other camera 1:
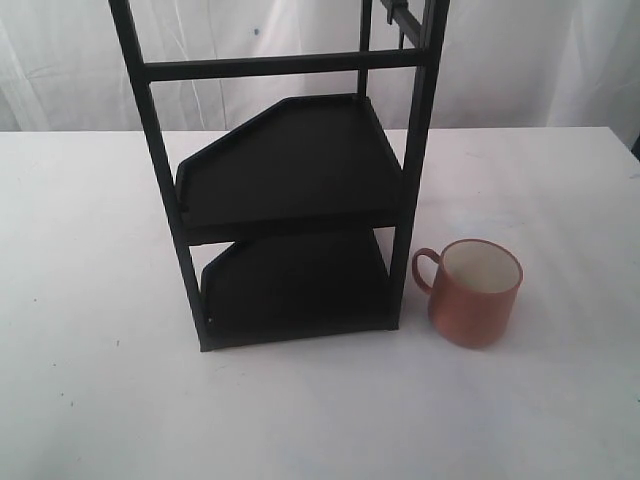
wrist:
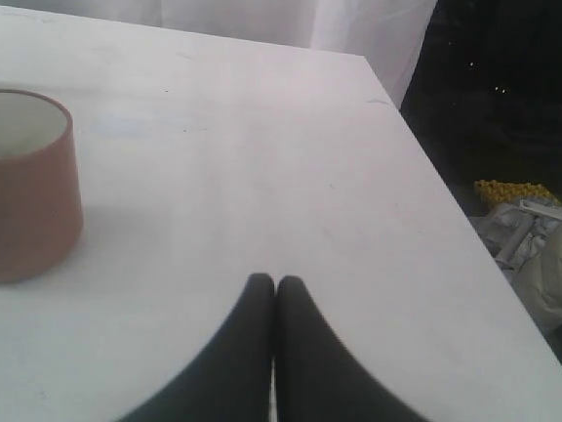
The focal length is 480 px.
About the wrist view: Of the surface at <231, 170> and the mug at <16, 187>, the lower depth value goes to the mug at <16, 187>.
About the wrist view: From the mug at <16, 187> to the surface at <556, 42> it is 2.064 m.
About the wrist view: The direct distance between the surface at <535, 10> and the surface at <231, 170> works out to 1.783 m.
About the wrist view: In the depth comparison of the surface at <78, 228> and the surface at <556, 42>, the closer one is the surface at <78, 228>.
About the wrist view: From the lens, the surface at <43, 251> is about 0.296 m away.
